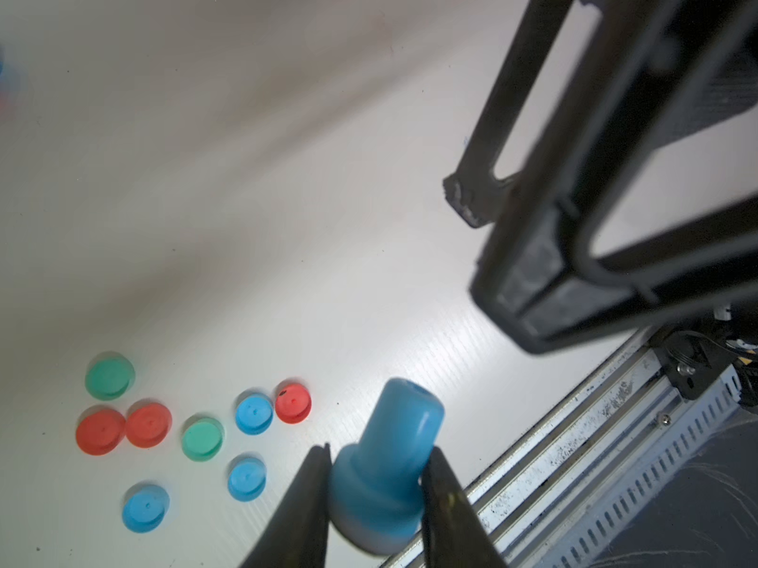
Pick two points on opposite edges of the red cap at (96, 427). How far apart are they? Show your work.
Actual size ≈ 2.7 cm
Edge pixels: (86, 417), (115, 446)
Size in the image = √((115 - 86)² + (446 - 417)²) = 41 px
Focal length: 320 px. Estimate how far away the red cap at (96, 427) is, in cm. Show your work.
Distance from the camera = focal length · actual size / size in the image = 320 · 2.7 / 41 = 21.1 cm
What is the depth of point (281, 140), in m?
0.240
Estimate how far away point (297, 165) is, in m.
0.242
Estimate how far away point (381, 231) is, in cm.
25.5
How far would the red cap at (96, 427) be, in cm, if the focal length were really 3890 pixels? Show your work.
Distance from the camera = focal length · actual size / size in the image = 3890 · 2.7 / 41 = 256.2 cm
